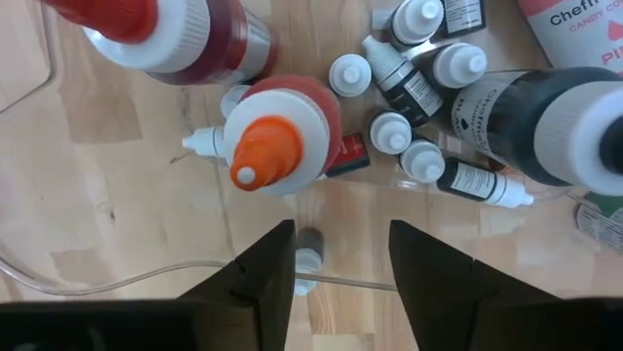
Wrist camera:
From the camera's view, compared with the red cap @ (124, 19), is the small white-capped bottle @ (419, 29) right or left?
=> right
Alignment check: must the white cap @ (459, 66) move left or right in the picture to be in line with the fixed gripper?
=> left
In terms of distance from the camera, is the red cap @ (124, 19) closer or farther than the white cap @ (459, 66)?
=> closer
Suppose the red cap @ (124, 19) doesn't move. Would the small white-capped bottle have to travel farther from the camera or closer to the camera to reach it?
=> closer
